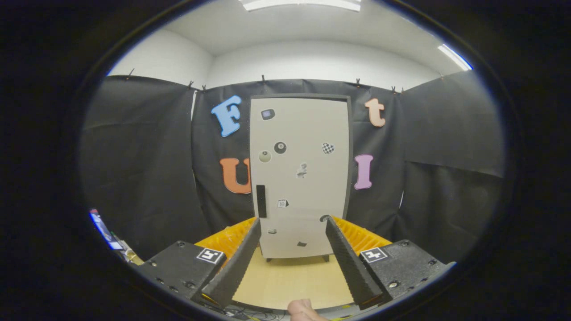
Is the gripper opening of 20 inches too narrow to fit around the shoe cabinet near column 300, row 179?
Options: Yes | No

No

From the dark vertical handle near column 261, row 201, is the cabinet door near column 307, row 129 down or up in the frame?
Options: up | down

up

